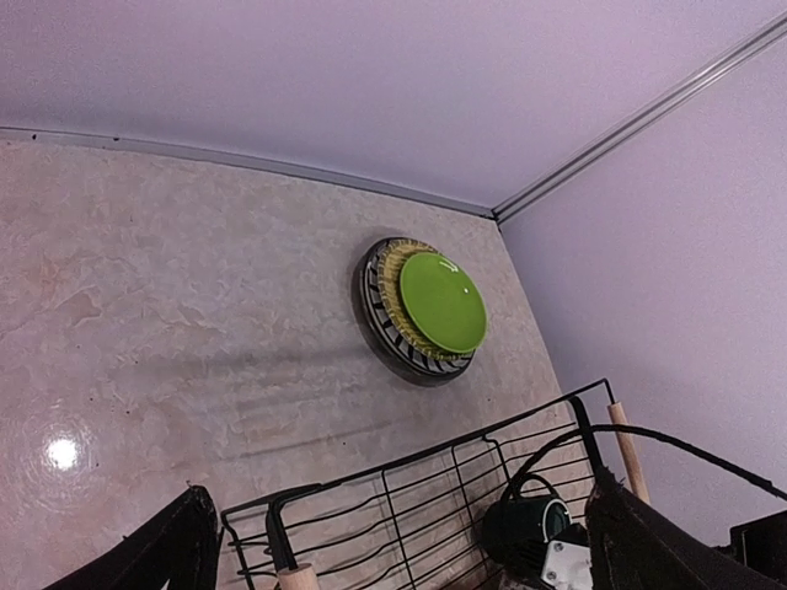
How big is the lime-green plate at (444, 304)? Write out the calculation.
Actual size: about 15.2 cm
Opposite edges: (412, 255), (475, 350)
Size in the image = sqrt((475 - 412)^2 + (350 - 255)^2) = 114 px
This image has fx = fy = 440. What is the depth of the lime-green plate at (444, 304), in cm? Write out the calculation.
Depth = focal length * actual size / size in the image = 440 * 15.2 / 114 = 58.7 cm
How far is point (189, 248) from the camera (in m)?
0.419
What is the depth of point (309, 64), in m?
0.442
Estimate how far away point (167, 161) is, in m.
0.441
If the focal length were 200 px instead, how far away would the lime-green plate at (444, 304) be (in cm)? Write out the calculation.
Depth = focal length * actual size / size in the image = 200 * 15.2 / 114 = 26.7 cm
